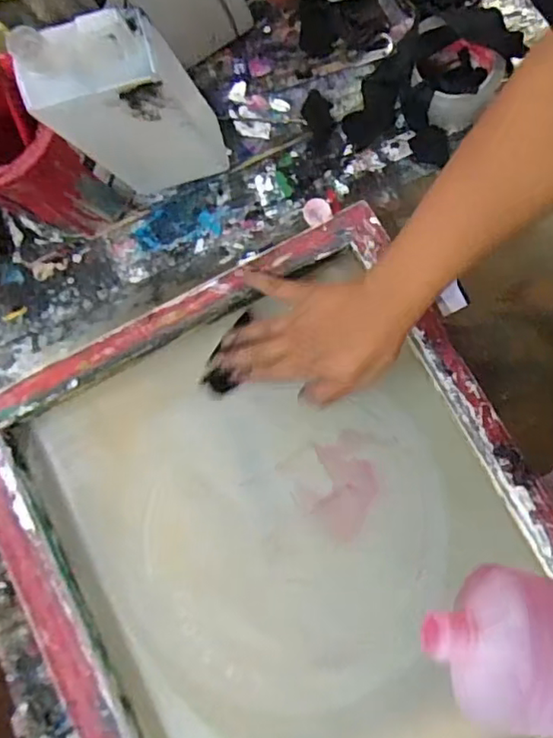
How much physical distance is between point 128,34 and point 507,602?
42.6cm

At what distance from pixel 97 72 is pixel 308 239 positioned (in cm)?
22.3

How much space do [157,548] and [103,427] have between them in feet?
0.38

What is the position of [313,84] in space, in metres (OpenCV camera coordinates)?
(0.037, -0.290, 0.582)

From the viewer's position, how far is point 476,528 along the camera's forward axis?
0.54m

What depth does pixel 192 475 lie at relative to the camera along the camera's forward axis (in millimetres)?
583

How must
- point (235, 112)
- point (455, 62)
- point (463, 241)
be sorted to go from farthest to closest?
1. point (235, 112)
2. point (455, 62)
3. point (463, 241)

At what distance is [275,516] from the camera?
1.887 ft

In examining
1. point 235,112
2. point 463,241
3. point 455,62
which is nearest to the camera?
point 463,241

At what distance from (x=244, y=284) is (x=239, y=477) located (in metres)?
0.17

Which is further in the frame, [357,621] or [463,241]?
[357,621]

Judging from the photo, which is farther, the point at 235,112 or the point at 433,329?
the point at 235,112

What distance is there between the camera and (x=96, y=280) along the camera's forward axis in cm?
64.2

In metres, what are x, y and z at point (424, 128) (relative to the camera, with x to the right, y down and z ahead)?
(0.149, -0.244, 0.567)

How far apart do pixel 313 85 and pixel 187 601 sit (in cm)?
49.0

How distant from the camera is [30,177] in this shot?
49.3cm

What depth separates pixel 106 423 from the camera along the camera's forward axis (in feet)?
1.95

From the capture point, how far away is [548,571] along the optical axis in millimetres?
512

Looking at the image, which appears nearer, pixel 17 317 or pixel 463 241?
pixel 463 241

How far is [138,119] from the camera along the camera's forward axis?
0.47 m

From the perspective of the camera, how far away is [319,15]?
22.80 inches

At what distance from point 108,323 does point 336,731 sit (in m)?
0.41

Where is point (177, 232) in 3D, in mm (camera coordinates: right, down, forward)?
(-95, -142, 624)
